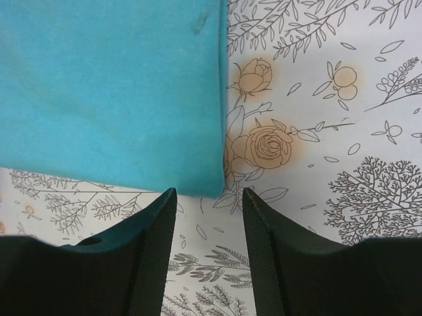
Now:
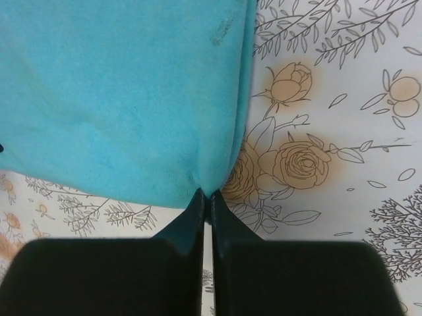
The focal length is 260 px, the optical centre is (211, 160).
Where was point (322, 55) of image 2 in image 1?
[278, 51]
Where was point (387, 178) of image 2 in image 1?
[339, 153]
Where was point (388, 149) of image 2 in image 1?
[337, 127]
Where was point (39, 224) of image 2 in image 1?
[25, 226]
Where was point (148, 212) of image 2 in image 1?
[134, 203]
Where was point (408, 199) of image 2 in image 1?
[357, 170]
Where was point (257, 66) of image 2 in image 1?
[226, 62]
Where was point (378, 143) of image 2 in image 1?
[329, 123]
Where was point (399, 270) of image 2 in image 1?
[356, 235]
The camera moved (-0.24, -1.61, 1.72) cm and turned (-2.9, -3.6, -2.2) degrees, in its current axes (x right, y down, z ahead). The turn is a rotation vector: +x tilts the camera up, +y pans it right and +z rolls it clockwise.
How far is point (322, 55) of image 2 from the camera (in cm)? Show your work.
In image 1: (278, 51)
Lens distortion: small
Corrected for the turn = (278, 51) rotated by (2.9, 3.6, 2.2) degrees = (302, 36)
Parallax in x = 302 - 322 = -20 px
Pixels from centre = 302 - 211 = 91 px
Depth = (focal length * move right - pixels from centre * move ahead) / parallax = (260 * (-0.24) - 91 * 1.72) / (-20) = (-62.4 - 156.52) / (-20) = -218.92 / (-20) = 10.9 cm
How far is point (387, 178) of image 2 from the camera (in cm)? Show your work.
In image 1: (339, 153)
Lens distortion: small
Corrected for the turn = (339, 153) rotated by (2.9, 3.6, 2.2) degrees = (361, 145)
Parallax in y = 145 - 178 = -33 px
Pixels from centre = 145 - 160 = -15 px
Depth = (focal length * move down - pixels from centre * move ahead) / parallax = (260 * (-1.61) - (-15) * 1.72) / (-33) = (-418.6 - (-25.8)) / (-33) = -392.8 / (-33) = 11.9 cm
